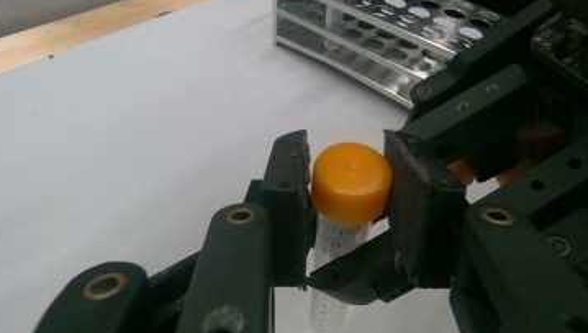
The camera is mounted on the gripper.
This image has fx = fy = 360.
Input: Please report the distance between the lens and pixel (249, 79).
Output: 33.8 centimetres
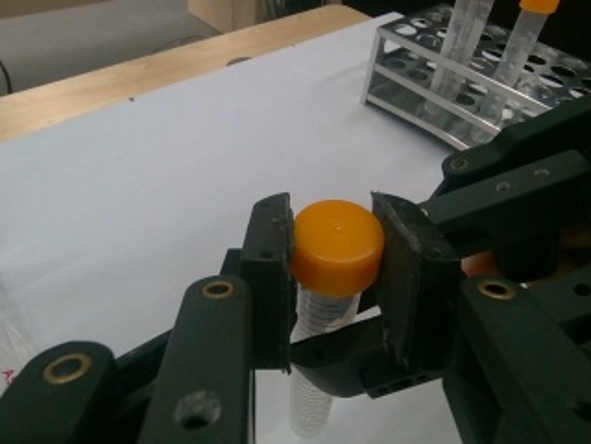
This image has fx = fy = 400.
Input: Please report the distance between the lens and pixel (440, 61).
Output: 31.2 centimetres
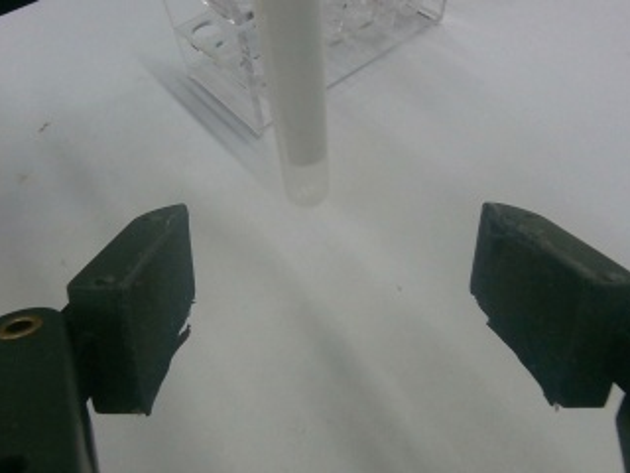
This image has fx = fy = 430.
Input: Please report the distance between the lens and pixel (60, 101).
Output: 27.0 centimetres
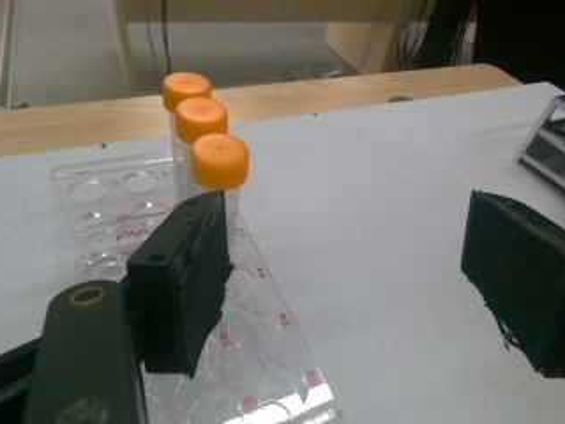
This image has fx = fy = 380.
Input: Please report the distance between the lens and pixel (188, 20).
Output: 136.7 centimetres
